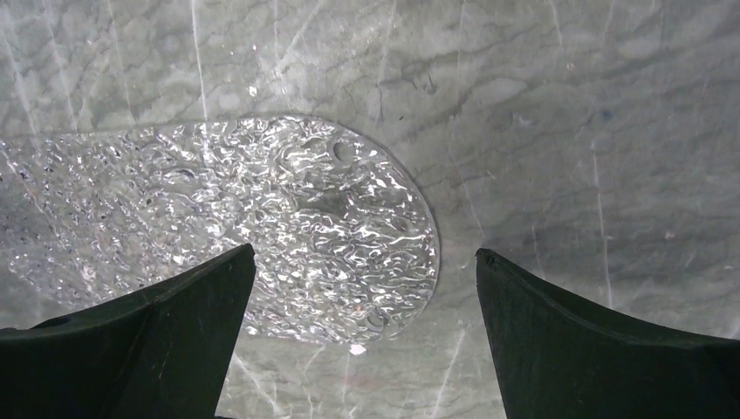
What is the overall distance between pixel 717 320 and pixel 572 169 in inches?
3.15

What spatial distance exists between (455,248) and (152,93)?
0.474ft

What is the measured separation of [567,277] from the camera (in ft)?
0.477

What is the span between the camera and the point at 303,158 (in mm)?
155

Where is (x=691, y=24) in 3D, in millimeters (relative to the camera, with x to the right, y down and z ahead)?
(85, -50, 102)

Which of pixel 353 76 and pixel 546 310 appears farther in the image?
pixel 353 76

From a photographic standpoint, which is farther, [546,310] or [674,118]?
[674,118]

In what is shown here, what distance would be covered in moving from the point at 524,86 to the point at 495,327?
7.8cm

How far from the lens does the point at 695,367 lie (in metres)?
0.047

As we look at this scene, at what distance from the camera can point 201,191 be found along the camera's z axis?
179 mm

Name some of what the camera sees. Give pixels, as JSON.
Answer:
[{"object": "clear bumpy oval mat", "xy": [262, 218]}]

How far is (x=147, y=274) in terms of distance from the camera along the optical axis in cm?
21.9

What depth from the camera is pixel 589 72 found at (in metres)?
0.113

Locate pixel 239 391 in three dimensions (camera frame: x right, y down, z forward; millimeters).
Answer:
(-91, 121, 248)

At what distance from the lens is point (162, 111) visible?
0.164m

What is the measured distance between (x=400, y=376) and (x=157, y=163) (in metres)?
0.161

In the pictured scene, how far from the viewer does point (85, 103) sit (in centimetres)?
17.5

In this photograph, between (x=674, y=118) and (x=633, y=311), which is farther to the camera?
(x=633, y=311)
